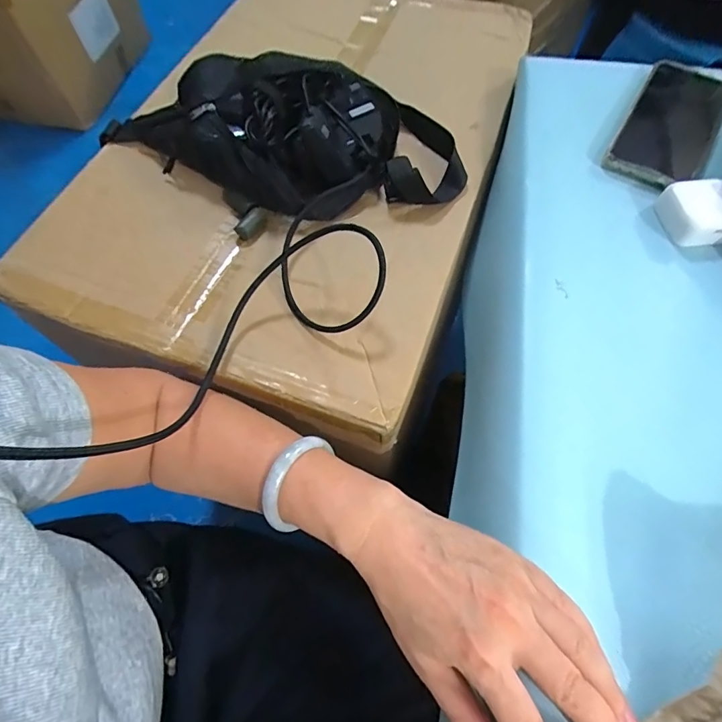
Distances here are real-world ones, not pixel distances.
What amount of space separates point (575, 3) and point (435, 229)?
79.0 centimetres

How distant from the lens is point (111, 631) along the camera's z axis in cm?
33.9

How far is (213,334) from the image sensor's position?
1.236 ft

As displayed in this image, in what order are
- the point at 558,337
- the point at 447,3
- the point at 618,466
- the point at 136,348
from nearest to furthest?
the point at 618,466
the point at 558,337
the point at 136,348
the point at 447,3

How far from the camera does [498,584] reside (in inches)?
9.34

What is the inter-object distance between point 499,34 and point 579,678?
699 millimetres

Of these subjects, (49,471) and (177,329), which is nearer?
(49,471)

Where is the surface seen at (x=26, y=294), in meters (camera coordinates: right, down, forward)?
(-0.289, -0.057, 0.379)

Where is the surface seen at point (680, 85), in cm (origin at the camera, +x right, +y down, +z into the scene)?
(31.0, -26.7, 42.5)

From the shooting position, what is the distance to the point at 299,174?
444 millimetres

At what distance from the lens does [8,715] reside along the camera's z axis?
18.4 cm

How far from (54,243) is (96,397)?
21.1 centimetres

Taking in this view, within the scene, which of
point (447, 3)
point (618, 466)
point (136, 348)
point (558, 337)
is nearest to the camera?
point (618, 466)

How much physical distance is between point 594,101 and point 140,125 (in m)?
0.47

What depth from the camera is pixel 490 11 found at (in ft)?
1.87

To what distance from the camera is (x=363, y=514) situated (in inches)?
10.45

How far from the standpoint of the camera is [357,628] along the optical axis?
0.41 metres

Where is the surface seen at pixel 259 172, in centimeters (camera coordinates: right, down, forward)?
(-10.0, -18.6, 43.1)

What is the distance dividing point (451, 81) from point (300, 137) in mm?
314

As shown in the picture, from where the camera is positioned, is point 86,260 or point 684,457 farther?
point 86,260

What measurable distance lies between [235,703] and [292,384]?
0.943ft

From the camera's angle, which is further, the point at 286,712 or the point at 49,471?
the point at 286,712

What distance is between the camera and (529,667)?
222mm
